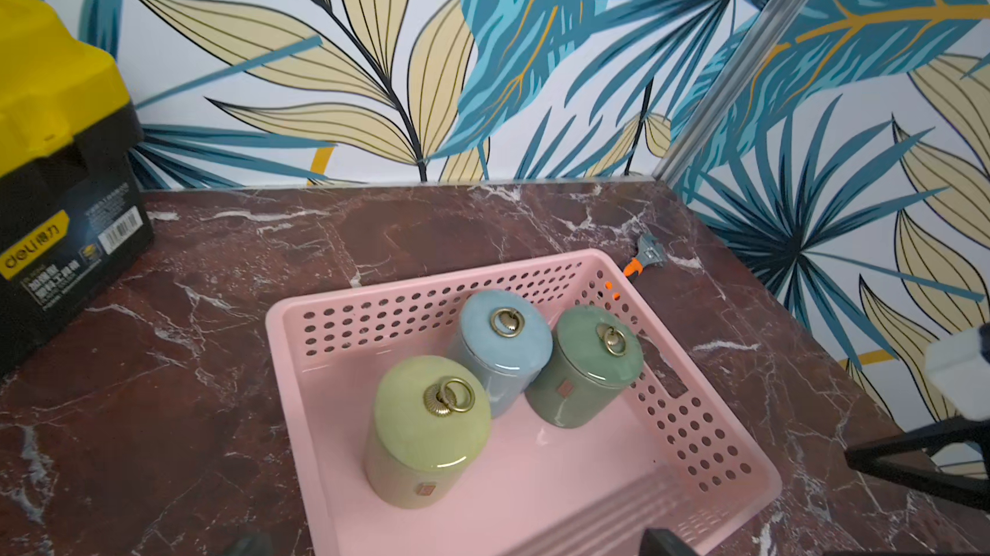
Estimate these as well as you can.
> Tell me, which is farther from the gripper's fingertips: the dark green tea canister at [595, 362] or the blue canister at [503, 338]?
The dark green tea canister
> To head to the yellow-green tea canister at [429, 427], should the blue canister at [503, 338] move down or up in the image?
Down
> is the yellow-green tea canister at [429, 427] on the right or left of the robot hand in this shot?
Left
